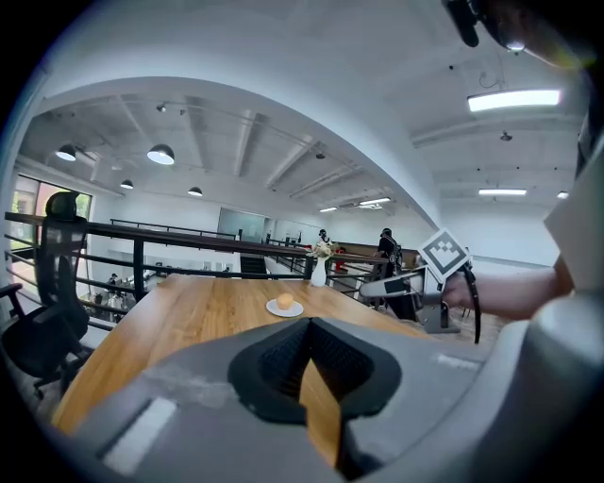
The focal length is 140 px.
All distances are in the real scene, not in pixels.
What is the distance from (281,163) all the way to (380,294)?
5.086 m

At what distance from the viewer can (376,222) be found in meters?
5.225

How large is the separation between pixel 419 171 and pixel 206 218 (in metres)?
7.020

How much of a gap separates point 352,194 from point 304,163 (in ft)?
7.248

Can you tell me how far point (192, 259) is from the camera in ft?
13.930

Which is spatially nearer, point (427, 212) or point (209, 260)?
point (427, 212)

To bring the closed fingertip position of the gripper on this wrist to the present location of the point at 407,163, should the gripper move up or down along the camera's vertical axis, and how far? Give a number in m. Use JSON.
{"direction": "up", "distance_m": 1.550}

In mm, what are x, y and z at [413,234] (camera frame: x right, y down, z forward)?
(3821, -317, 4238)

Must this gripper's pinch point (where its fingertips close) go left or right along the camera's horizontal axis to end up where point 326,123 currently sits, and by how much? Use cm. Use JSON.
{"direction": "right", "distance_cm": 20.5}

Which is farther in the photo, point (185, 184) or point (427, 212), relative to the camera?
point (185, 184)

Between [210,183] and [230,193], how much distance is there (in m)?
0.918

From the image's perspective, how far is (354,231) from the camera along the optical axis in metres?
5.720

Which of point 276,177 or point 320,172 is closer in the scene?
point 320,172

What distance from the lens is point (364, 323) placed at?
52.3 centimetres

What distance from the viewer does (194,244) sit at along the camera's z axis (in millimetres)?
773

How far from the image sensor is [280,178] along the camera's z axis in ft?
17.115

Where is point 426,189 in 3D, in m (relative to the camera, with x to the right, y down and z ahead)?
(2.926, -1.308, 2.673)

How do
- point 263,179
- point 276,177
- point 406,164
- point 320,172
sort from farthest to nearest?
point 263,179, point 276,177, point 320,172, point 406,164

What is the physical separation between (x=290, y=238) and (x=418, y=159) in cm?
490.3

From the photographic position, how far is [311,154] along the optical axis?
3.518 meters

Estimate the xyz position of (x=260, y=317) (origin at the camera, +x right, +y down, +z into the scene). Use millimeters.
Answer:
(-160, 269, 471)

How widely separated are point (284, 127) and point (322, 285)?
3.532 meters

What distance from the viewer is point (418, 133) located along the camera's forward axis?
6.419ft

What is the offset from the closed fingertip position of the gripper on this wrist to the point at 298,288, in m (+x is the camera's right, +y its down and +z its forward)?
(-0.041, 0.227, 0.756)

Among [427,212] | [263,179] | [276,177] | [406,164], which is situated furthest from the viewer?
[263,179]

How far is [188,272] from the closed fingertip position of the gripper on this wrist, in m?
1.012

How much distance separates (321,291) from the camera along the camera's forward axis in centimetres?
87.6
